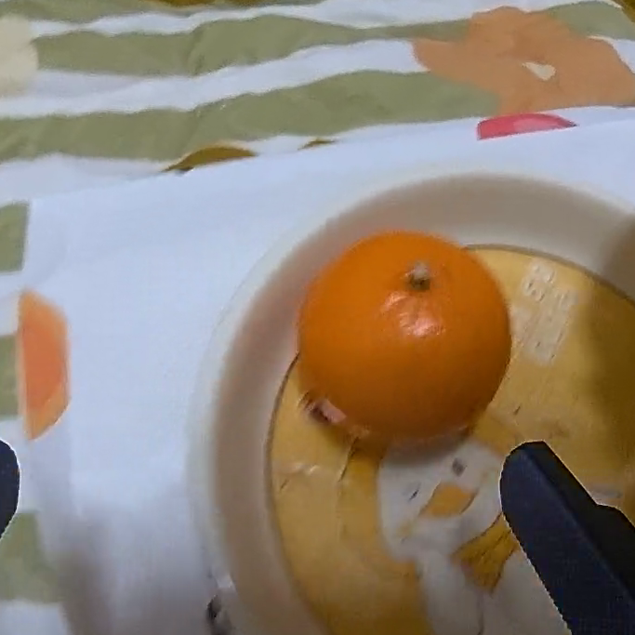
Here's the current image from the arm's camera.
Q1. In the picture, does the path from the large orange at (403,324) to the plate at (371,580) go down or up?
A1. down

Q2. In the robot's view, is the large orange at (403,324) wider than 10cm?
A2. no

